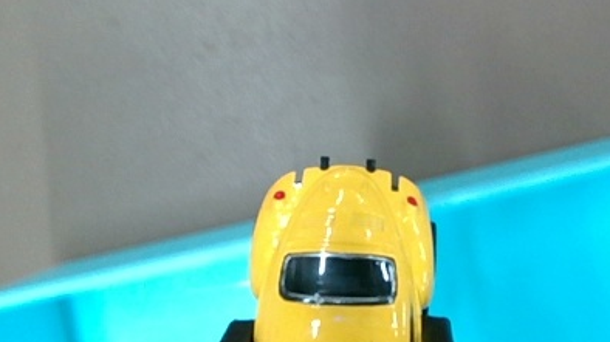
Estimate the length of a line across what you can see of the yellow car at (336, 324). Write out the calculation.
Real span ≈ 3.8 cm
Edge pixels: (256, 323), (420, 326)
Apparent span = √((420 − 256)² + (326 − 323)²) = 164 px
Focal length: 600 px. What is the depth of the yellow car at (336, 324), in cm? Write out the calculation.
Depth = focal length × real span / apparent span = 600 × 3.8 / 164 = 13.9 cm
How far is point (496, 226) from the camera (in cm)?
28.8
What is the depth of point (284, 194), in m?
0.147
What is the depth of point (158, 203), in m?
0.284
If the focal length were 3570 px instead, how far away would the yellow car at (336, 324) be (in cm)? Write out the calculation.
Depth = focal length × real span / apparent span = 3570 × 3.8 / 164 = 82.7 cm
